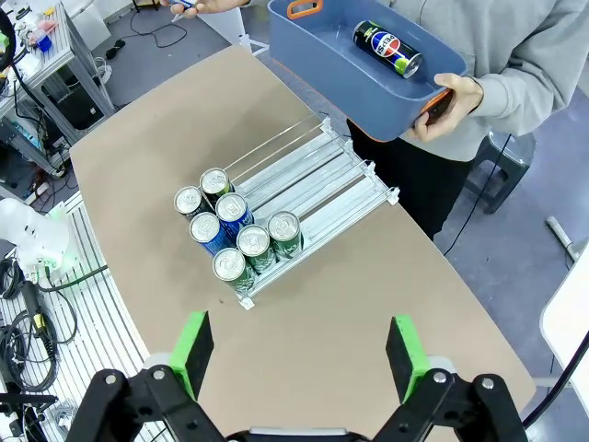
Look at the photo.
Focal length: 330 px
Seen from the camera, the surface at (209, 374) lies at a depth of 22.6 inches.
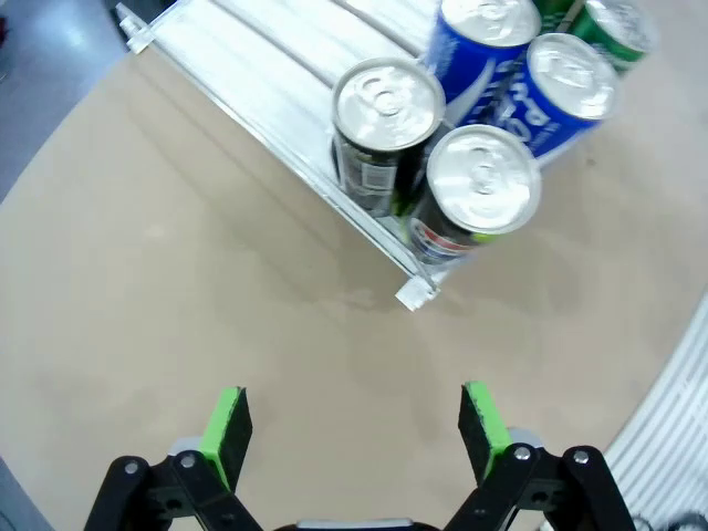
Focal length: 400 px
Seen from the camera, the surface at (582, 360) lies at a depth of 11.2 inches.
